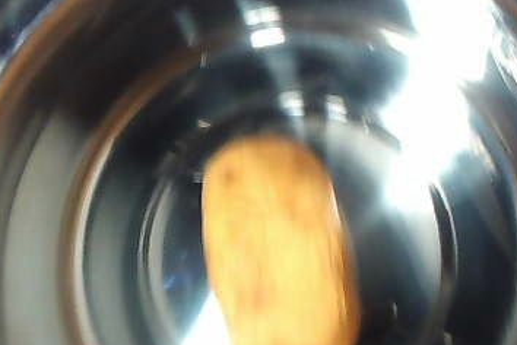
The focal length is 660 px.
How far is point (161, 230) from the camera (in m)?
0.298
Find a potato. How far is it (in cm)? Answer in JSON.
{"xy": [276, 247], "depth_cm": 22.1}
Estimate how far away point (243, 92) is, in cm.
28.4
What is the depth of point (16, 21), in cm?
22.4
